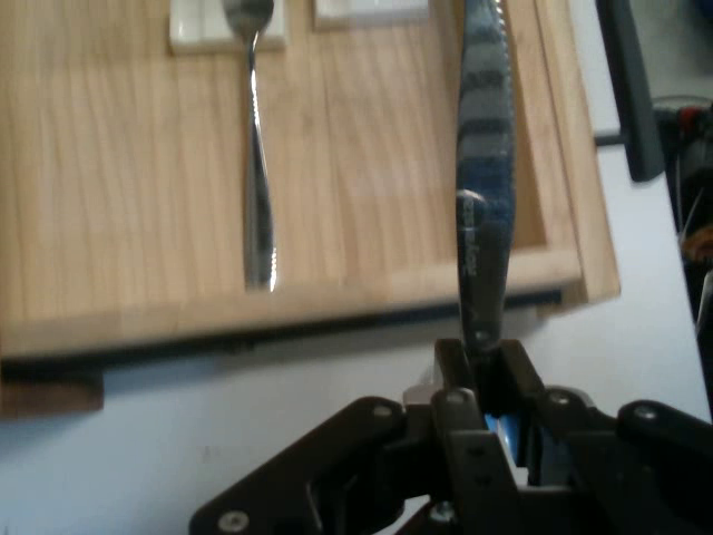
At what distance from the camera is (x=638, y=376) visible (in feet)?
1.414

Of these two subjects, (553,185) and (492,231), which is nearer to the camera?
(492,231)

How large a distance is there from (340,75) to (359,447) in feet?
1.181

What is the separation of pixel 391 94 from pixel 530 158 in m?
0.132

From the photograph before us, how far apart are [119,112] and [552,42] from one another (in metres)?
0.273

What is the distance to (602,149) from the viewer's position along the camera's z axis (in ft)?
1.497

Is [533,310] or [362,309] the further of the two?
[533,310]

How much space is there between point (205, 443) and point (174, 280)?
10.5cm

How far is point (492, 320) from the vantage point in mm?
176

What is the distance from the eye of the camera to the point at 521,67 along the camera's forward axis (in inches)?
13.91

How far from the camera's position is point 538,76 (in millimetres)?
352

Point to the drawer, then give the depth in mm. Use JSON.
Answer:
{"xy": [368, 145], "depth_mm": 440}

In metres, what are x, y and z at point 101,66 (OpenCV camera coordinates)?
(-0.169, -0.133, 0.450)

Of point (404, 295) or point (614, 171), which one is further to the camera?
point (614, 171)

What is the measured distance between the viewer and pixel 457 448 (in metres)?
0.113

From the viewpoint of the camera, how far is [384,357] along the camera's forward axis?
43.6 cm

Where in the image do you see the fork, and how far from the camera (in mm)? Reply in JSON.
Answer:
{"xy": [260, 168], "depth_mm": 436}

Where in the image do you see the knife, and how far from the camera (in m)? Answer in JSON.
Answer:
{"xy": [486, 168], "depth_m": 0.169}

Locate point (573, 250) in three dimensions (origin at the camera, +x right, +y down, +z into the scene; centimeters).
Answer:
(10.7, -0.8, 33.4)

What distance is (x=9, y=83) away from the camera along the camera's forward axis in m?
0.449
